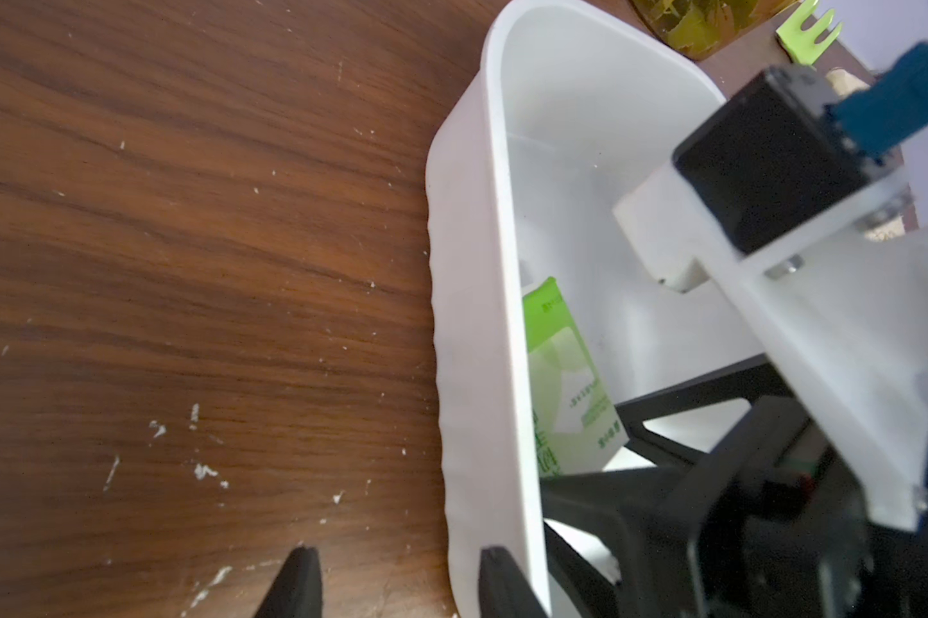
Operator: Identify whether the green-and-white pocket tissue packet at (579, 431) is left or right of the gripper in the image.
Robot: right
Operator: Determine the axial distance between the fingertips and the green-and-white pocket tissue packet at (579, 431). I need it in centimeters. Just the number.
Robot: 7.0
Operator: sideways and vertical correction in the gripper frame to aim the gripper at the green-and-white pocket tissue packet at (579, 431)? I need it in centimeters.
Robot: right 6.6, down 2.9
